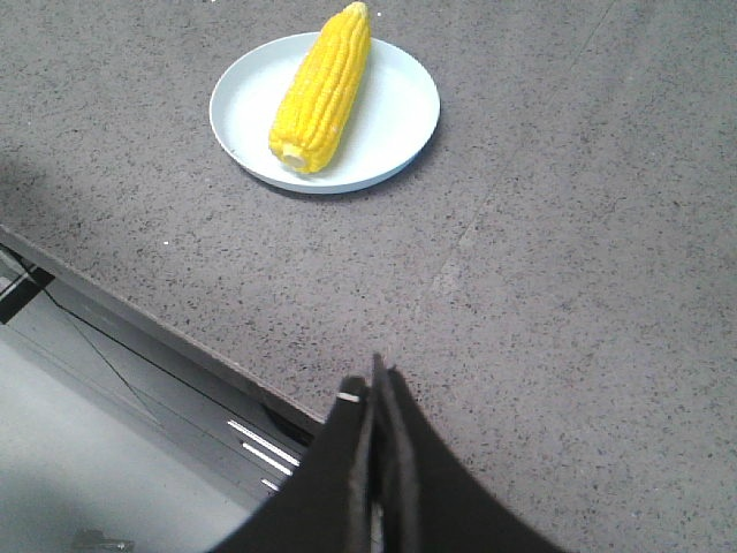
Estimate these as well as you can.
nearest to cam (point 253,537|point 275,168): point 253,537
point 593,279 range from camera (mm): 385
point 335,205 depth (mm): 421
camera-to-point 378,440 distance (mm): 89
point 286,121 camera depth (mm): 408
